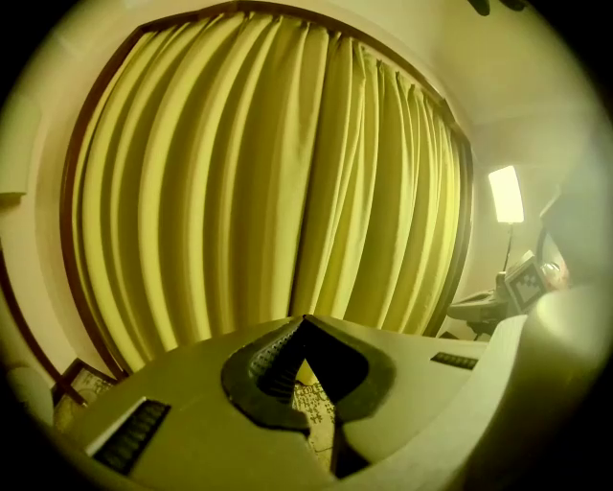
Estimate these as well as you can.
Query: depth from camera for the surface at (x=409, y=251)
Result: 81.2 centimeters.
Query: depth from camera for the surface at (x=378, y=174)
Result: 65.6 centimeters.
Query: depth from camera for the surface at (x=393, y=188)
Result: 64.7 centimeters.
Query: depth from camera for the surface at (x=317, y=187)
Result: 48.4 centimeters.
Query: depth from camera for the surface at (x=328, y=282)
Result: 62.1 centimeters.
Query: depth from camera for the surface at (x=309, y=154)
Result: 45.2 centimeters.
